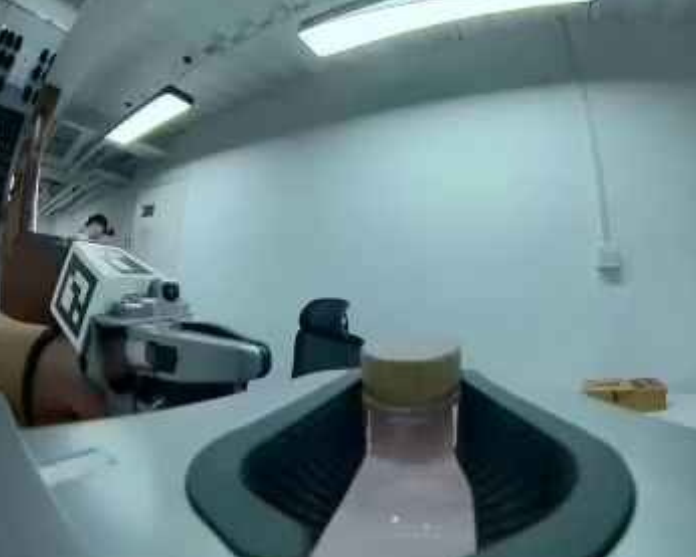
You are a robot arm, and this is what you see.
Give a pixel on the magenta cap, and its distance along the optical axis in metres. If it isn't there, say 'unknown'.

unknown

how far away is point column 517, row 226 from point column 461, row 25
Round it. Tell me briefly.

Close to 1.2 metres.

What distance is point column 222, row 188 from the camera at? Round it. Tell me briefly.

2.3 metres or so.

